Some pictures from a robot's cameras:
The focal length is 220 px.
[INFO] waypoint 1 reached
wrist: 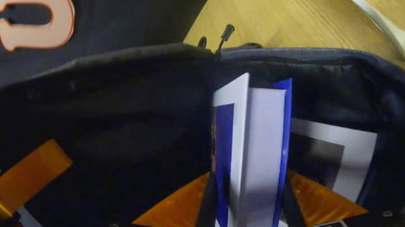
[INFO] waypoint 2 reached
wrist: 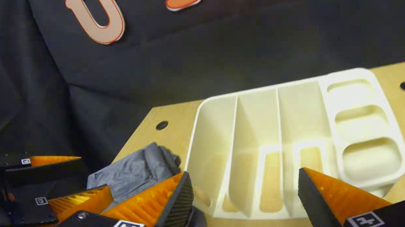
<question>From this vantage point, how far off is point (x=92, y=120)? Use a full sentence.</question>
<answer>The distance between the lens and point (x=92, y=120) is 112.7 cm.</answer>
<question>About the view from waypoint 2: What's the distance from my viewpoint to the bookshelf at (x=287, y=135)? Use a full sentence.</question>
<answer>The distance between the lens and the bookshelf at (x=287, y=135) is 43.0 cm.</answer>
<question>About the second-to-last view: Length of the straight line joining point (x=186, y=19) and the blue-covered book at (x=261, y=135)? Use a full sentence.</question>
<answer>The real-world distance between point (x=186, y=19) and the blue-covered book at (x=261, y=135) is approximately 61.7 cm.</answer>
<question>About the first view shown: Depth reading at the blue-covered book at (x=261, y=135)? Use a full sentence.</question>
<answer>Relative to the camera, the blue-covered book at (x=261, y=135) sits at a depth of 10.4 cm.</answer>
